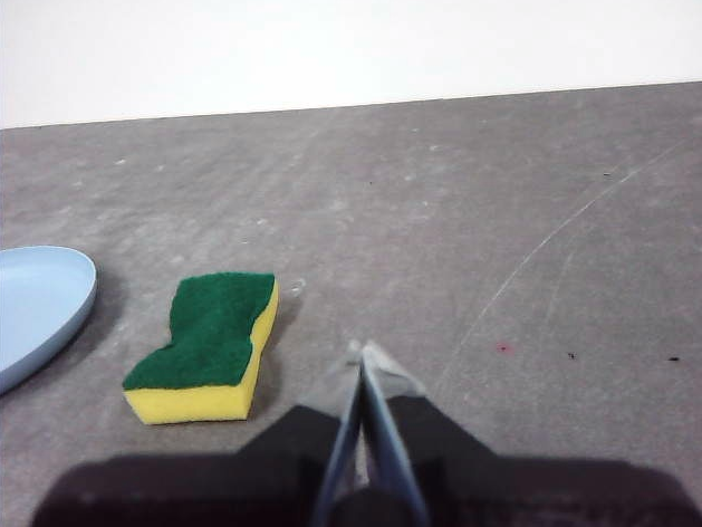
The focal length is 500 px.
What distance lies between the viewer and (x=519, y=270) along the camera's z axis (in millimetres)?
367

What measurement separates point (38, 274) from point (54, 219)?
0.150 meters

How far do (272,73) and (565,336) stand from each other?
63.8cm

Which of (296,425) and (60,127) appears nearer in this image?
(296,425)

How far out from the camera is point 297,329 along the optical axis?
34.7 cm

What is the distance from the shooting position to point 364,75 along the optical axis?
2.470 ft

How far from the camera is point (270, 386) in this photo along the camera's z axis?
30.7cm

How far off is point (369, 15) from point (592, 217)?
0.457 metres

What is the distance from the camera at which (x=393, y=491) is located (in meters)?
0.090

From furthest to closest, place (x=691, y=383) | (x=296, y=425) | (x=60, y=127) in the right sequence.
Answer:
(x=60, y=127) > (x=691, y=383) > (x=296, y=425)

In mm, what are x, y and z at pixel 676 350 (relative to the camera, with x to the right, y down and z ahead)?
(185, 49, 282)

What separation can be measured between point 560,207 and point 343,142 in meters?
0.315

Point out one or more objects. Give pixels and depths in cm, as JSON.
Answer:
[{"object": "plate", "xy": [41, 307], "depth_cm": 40.6}, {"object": "sponge", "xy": [209, 342], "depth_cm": 29.8}]

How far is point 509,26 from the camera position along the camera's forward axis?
672 millimetres

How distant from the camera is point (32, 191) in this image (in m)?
0.659

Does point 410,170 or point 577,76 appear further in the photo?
point 577,76

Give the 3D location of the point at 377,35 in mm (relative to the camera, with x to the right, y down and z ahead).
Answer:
(38, -325, 716)

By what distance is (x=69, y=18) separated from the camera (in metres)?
0.798
